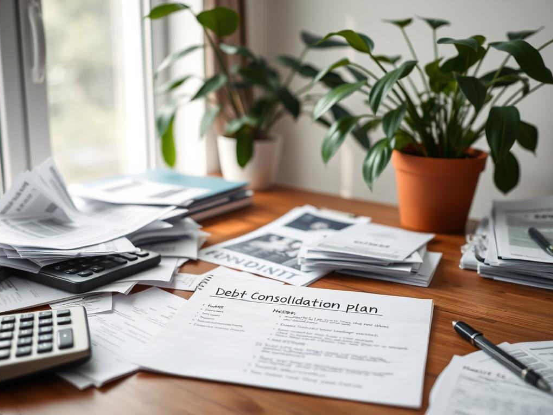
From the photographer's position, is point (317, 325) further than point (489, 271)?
No

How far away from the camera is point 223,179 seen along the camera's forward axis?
132cm

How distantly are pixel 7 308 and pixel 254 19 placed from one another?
1107 mm

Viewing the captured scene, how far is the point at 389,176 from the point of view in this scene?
1490 mm

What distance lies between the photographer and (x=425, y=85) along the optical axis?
1.15 metres

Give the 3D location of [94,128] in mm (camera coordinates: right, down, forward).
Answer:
(-1035, -446, 3095)

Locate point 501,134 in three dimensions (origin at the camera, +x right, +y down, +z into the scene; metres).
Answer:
(0.36, -0.12, 0.91)

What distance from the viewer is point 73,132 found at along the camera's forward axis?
300 centimetres

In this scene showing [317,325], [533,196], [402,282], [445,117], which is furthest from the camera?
[533,196]

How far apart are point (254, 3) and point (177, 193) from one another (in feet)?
2.27

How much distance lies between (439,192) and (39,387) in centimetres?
81

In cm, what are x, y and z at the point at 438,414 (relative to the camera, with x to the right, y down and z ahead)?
(16, 20, 55)

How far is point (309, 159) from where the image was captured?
1615 mm

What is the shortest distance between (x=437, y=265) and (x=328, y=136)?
1.07ft

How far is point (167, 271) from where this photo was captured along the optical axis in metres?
0.88

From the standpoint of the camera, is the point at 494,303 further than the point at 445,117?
No

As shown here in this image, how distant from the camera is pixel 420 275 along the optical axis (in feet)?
3.01

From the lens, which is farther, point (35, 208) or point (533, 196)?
point (533, 196)

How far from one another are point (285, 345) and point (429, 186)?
1.84 feet

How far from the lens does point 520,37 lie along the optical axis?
3.41 ft

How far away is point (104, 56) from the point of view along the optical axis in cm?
256

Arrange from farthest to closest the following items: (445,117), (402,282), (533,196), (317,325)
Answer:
(533,196) → (445,117) → (402,282) → (317,325)

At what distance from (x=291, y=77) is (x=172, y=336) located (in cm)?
102
